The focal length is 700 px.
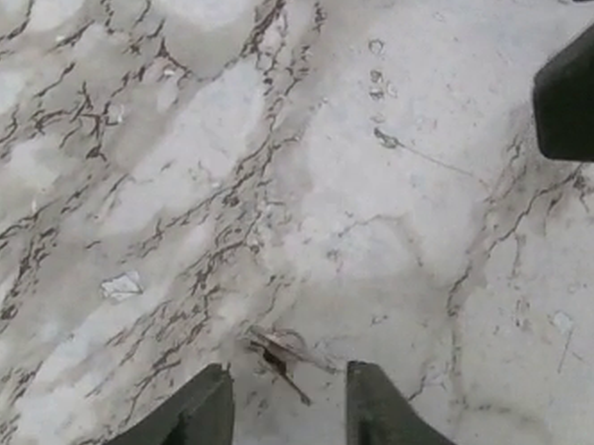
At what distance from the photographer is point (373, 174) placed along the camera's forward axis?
0.766 ft

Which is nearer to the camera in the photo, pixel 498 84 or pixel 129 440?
pixel 129 440

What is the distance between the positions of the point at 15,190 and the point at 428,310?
0.130m

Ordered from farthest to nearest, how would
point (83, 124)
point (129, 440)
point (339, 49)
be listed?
point (339, 49) → point (83, 124) → point (129, 440)

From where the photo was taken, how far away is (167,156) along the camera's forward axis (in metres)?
0.222

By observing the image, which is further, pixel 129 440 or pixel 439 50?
pixel 439 50

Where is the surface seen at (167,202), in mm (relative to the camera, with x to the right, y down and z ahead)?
(-39, -6, 217)

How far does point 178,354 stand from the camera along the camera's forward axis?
0.201 meters

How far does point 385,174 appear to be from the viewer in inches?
9.22

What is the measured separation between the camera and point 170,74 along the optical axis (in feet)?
0.763

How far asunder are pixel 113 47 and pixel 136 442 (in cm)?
16.6

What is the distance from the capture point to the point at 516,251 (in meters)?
0.233

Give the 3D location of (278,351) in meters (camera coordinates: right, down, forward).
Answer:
(-0.006, 0.038, 0.207)

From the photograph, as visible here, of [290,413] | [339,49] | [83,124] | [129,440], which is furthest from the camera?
[339,49]

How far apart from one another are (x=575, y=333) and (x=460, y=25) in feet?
0.386

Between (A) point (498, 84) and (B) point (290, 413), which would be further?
(A) point (498, 84)

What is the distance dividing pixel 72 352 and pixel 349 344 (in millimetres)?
81

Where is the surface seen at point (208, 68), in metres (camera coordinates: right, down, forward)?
(-0.029, -0.050, 0.236)

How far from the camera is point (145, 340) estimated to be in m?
0.201

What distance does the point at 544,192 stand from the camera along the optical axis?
0.798 feet

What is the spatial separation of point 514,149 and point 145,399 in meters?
0.150

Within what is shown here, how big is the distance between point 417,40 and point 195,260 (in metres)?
0.114

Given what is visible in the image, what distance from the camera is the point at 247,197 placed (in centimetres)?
22.2
